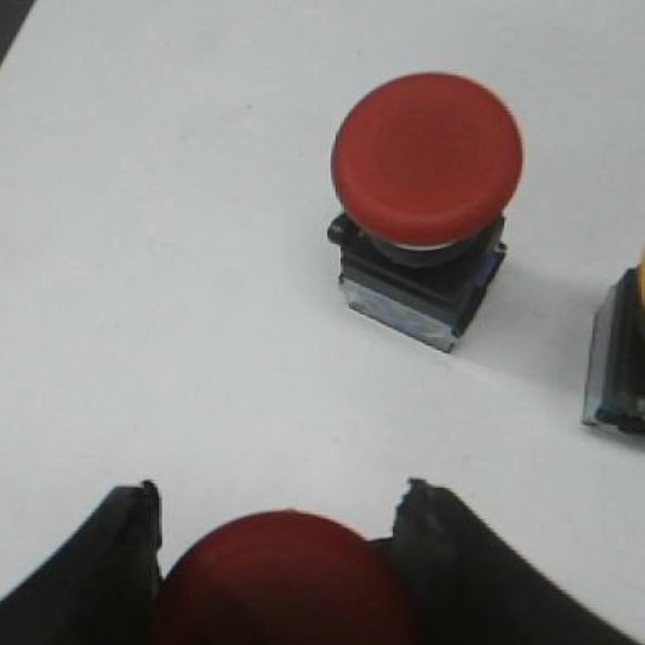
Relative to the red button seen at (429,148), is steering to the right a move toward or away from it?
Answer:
Toward
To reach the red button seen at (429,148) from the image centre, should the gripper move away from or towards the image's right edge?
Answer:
Towards
